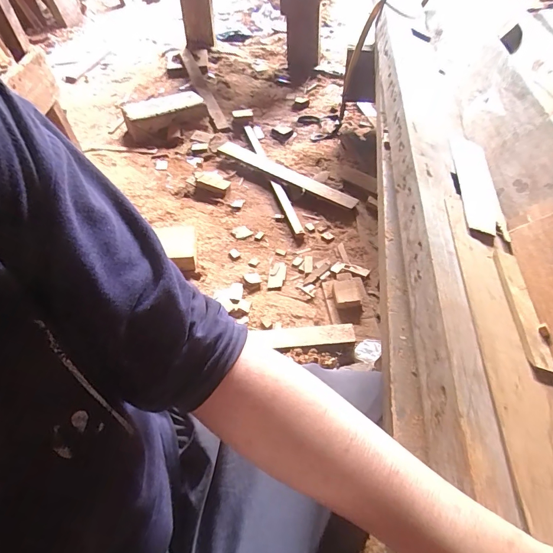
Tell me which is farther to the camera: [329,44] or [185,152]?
[329,44]

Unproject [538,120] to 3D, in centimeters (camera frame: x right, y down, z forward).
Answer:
(40.9, -24.4, 58.8)

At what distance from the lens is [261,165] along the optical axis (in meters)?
1.190

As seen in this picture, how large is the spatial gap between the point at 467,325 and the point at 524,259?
163mm

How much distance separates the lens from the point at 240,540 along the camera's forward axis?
14.39 inches

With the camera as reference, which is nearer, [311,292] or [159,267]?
[159,267]

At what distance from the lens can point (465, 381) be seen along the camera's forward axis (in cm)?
36.1

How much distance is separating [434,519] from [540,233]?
0.411m

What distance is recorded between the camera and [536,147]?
575 millimetres

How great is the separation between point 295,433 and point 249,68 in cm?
175.3

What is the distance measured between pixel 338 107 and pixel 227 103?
530mm

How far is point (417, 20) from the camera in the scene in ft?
3.271

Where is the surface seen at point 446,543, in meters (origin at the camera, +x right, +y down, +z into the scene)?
(0.105, 0.166, 0.233)

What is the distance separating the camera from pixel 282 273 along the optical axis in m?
0.921

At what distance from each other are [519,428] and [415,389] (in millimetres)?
100

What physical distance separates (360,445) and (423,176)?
42.3 centimetres

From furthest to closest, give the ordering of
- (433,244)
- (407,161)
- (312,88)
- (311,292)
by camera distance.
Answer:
(312,88), (311,292), (407,161), (433,244)

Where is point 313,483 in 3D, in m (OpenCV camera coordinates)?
(0.026, 0.147, 0.266)

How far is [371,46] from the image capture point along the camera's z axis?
1.090 meters

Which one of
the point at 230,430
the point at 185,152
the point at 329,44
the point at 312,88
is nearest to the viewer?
the point at 230,430

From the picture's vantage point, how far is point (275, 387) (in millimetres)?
283

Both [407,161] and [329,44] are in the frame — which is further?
[329,44]

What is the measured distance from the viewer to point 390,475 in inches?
10.05
